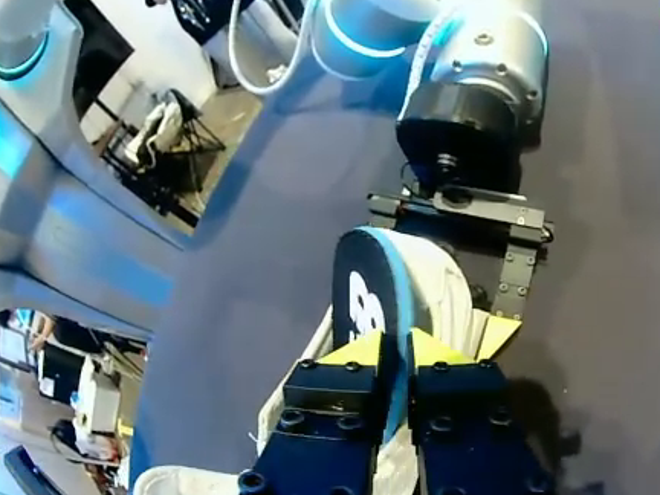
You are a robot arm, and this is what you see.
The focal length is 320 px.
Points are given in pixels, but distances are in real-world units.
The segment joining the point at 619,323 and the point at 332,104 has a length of 41 centimeters.
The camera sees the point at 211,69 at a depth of 260 centimeters.
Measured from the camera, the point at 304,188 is 36 centimeters away.
